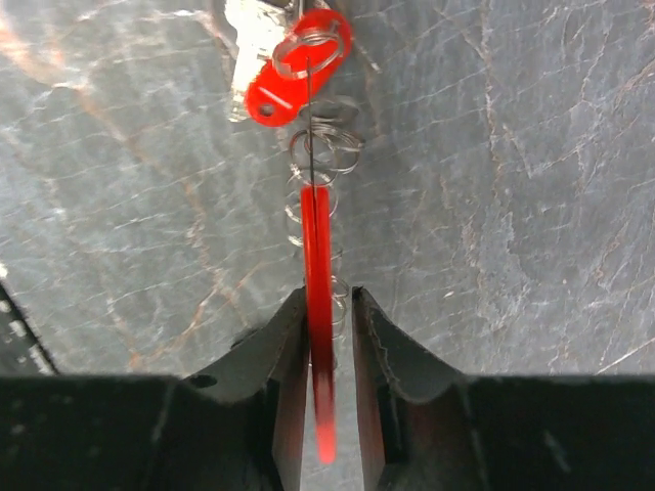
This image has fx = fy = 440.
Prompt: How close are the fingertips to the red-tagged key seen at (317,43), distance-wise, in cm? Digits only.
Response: 8.8

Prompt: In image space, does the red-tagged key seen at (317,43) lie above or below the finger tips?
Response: above

